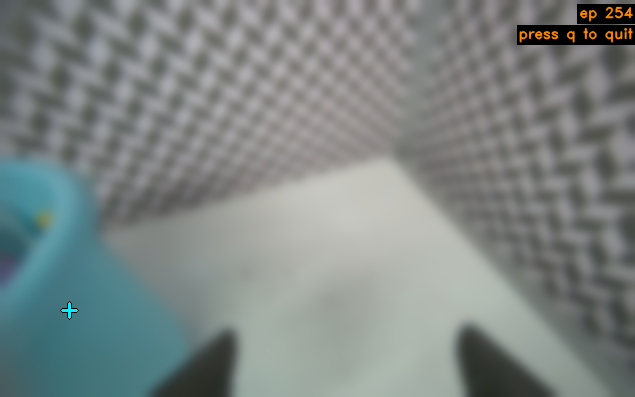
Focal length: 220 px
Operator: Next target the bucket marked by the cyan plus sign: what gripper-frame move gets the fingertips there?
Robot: left: 12.7 cm; up: 0.3 cm; forward: 0.9 cm
